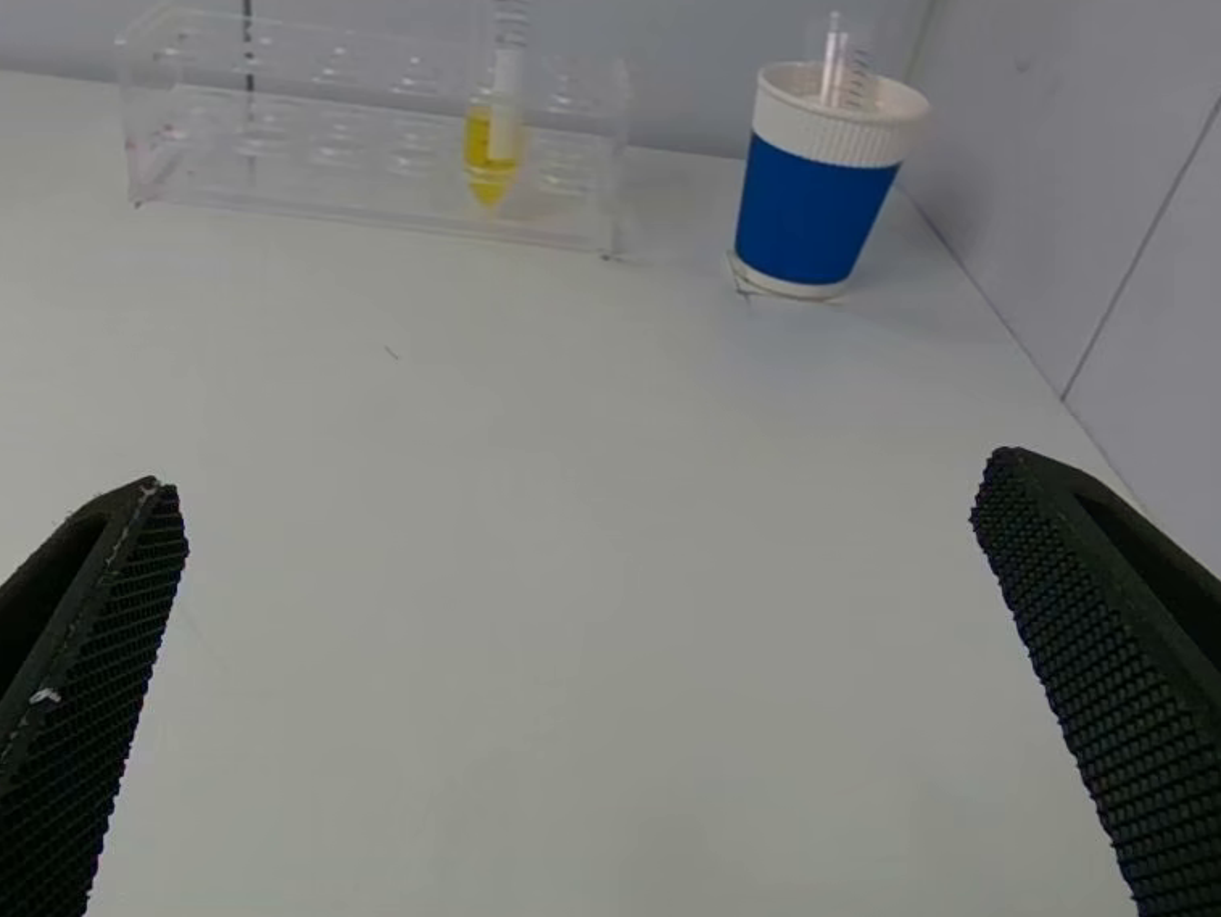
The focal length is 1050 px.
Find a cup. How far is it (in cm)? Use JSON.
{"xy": [830, 150], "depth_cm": 45.6}
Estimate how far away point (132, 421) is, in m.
0.37
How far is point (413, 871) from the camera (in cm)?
24.2
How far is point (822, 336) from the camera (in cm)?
48.0
